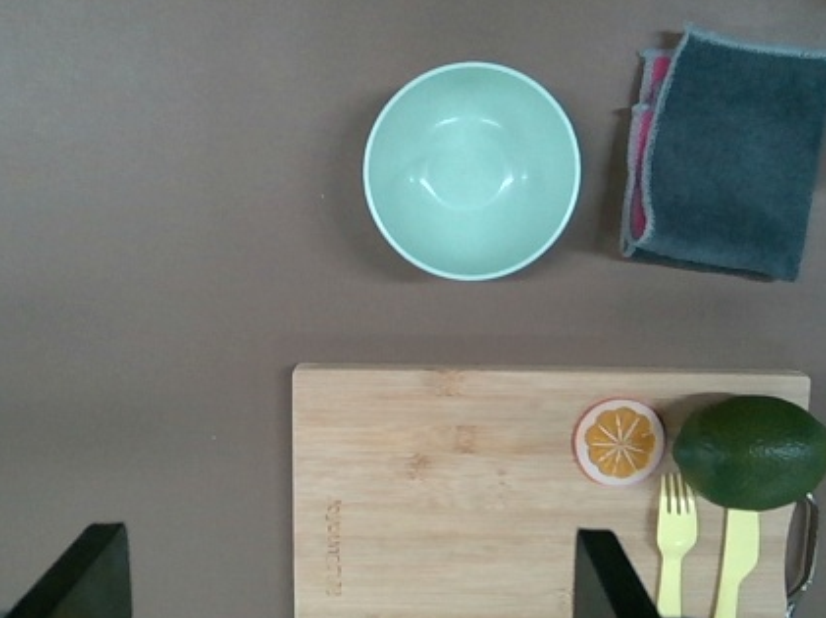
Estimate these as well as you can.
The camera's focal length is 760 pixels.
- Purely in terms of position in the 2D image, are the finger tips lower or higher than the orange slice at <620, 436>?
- lower
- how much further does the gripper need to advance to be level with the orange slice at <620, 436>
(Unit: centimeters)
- about 30.7 cm
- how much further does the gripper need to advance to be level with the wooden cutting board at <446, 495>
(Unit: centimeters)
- about 31.3 cm
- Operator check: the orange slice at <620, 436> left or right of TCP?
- right
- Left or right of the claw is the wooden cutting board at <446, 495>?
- right
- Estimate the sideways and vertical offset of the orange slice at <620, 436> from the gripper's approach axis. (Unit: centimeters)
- right 14.8 cm and down 8.0 cm
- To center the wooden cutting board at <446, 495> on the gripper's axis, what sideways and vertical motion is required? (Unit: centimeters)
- right 3.8 cm and down 12.1 cm
